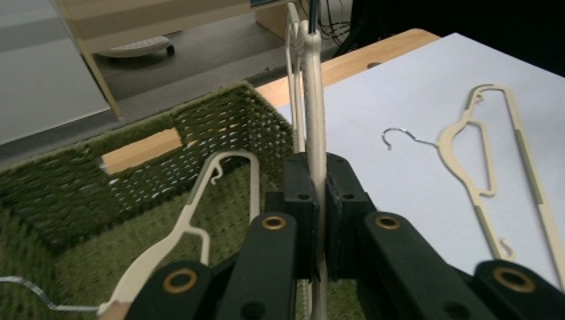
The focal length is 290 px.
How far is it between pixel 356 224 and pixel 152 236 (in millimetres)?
306

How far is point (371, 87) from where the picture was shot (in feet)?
1.76

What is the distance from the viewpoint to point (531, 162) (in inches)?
15.99

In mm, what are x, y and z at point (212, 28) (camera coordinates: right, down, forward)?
(-499, -933, 2048)

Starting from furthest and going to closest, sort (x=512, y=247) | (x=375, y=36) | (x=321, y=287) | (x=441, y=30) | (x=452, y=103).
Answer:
(x=375, y=36)
(x=441, y=30)
(x=452, y=103)
(x=512, y=247)
(x=321, y=287)

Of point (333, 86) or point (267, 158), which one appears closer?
point (267, 158)

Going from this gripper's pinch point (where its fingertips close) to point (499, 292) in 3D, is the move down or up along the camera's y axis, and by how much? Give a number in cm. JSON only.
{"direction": "down", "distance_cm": 1.7}

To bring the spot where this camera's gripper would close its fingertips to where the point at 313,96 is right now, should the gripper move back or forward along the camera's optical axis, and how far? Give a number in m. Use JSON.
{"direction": "back", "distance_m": 0.026}

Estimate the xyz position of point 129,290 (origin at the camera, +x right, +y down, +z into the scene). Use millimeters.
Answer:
(-116, 99, 218)

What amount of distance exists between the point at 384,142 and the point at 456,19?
3.173 ft

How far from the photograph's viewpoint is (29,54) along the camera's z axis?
103.1 cm

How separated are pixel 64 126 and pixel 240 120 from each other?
1.30 metres

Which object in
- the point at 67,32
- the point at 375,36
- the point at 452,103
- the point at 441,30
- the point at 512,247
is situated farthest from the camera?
the point at 375,36

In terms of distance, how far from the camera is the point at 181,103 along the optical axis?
4.833 ft

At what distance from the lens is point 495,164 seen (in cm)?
41.0

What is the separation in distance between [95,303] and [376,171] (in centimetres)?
35.8

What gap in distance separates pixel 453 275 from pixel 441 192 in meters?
0.37

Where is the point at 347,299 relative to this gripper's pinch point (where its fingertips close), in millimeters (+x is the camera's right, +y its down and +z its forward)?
(54, 130, 170)

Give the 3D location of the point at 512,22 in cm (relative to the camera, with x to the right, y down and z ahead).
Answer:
(72.2, -43.4, 90.3)

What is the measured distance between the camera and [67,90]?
117.5cm

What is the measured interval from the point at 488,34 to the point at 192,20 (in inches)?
47.12

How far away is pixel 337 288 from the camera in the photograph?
29.1cm

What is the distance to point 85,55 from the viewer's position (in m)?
1.17

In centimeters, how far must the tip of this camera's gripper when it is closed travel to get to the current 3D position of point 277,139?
20.0

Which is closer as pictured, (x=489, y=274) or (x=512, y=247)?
(x=489, y=274)

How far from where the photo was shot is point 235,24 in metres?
2.09

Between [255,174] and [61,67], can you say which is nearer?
[255,174]
